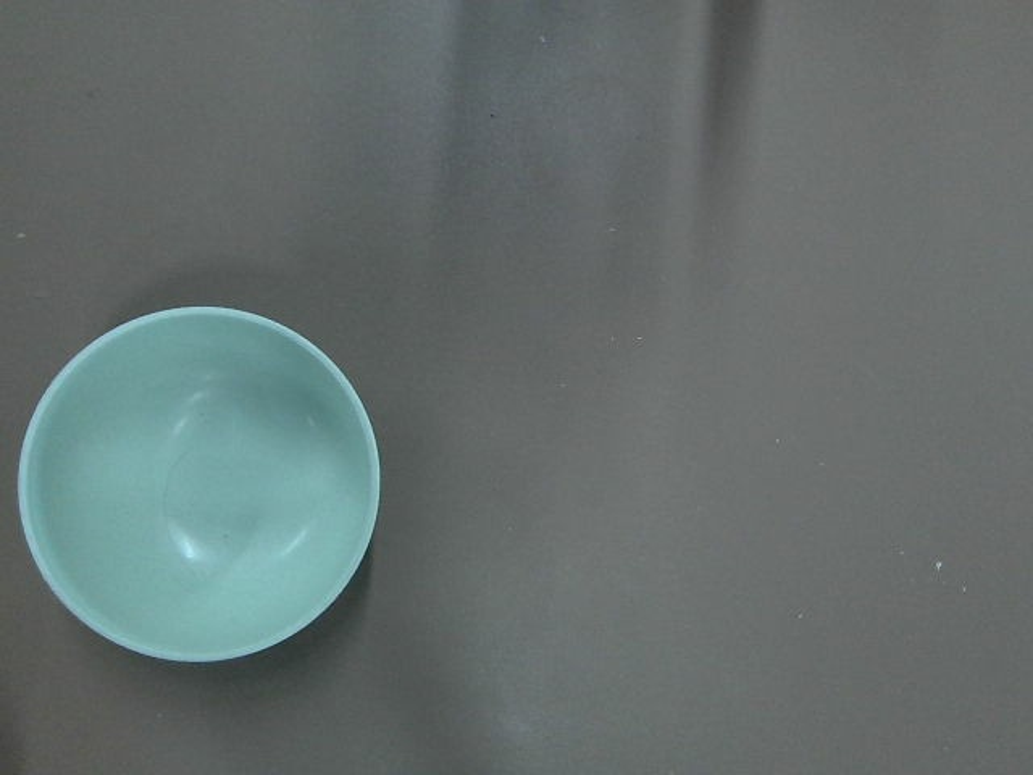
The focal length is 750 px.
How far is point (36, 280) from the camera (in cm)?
33.5
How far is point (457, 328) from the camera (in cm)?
34.8
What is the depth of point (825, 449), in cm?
35.9
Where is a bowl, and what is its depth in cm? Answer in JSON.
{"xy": [199, 472], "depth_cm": 33.2}
